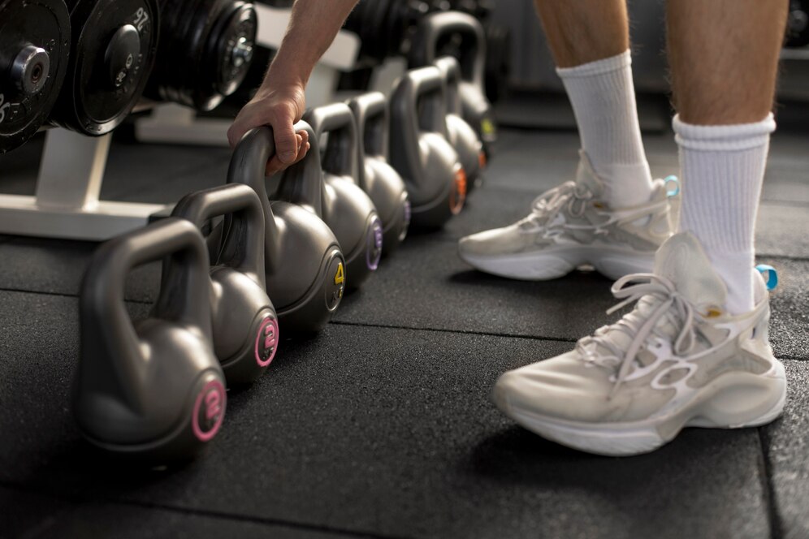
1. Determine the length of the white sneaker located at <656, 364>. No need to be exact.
0.3 m
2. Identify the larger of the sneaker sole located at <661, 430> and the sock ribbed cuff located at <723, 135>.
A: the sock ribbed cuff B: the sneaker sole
B
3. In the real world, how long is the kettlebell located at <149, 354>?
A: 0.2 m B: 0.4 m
A
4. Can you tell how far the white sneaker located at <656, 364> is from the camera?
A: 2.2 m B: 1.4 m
B
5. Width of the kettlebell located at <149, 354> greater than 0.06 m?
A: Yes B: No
A
